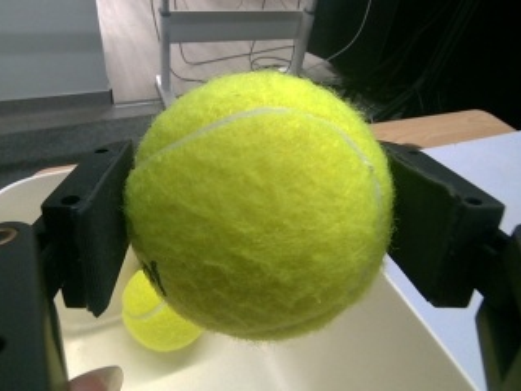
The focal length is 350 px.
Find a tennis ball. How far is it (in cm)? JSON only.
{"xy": [163, 331], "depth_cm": 24.6}
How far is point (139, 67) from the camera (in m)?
2.03
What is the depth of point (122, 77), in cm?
192.2
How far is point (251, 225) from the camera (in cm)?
7.2
